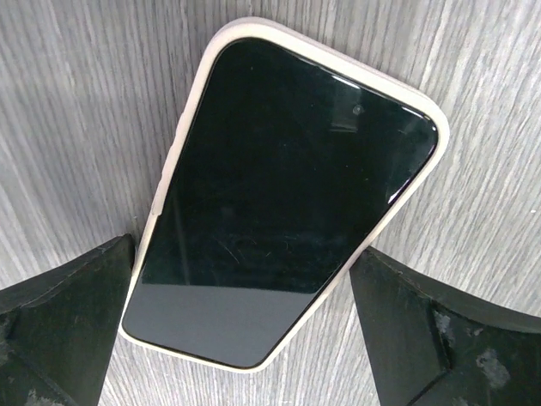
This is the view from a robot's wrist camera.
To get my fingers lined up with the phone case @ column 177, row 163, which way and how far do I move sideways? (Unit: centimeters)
1.9 centimeters to the left
